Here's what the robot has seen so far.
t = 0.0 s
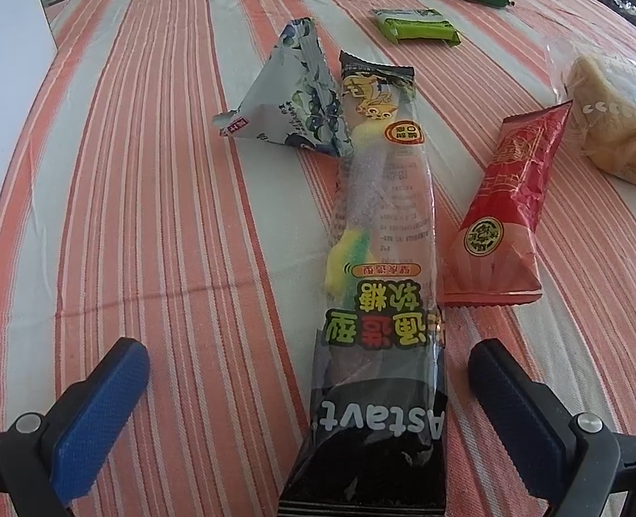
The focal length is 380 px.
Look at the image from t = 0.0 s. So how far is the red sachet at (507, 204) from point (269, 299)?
approximately 0.085 m
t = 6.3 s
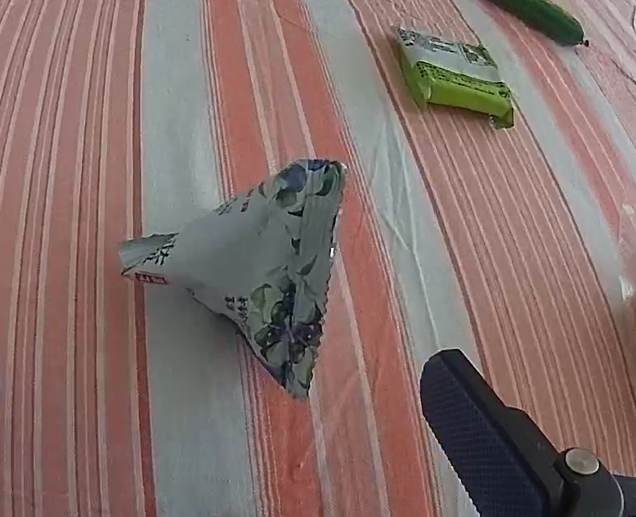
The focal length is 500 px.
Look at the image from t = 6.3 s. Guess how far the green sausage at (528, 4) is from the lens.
approximately 0.297 m
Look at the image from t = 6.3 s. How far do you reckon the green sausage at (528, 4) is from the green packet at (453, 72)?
approximately 0.146 m
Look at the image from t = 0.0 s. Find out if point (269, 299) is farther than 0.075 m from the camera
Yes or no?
yes
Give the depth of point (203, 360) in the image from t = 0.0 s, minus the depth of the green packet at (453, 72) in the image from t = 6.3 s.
-0.104 m
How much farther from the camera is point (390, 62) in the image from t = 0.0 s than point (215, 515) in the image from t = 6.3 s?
0.097 m
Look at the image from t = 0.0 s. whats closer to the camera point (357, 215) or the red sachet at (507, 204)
the red sachet at (507, 204)
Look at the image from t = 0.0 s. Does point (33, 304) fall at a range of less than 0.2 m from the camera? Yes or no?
yes
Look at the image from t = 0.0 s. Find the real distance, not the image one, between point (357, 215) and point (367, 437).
approximately 0.075 m
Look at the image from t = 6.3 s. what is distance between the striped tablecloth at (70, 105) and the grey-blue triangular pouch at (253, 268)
approximately 0.101 m
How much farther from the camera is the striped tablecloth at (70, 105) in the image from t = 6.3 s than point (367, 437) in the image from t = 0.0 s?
0.070 m
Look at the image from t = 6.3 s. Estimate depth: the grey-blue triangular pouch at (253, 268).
approximately 0.115 m
